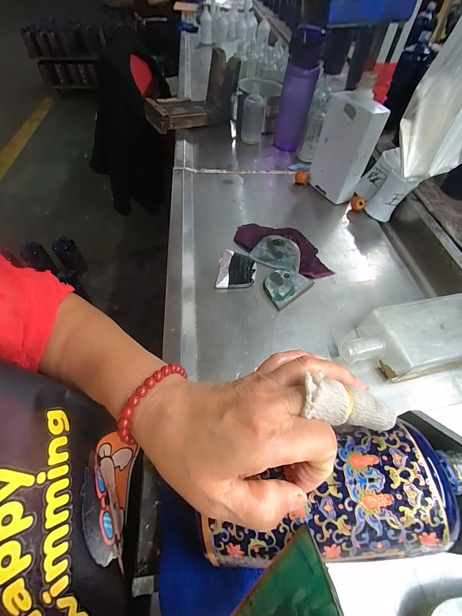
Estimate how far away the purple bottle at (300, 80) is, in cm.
66.3
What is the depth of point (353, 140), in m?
0.533
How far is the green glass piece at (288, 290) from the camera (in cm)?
44.4
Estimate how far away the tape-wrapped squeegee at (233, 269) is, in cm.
45.6
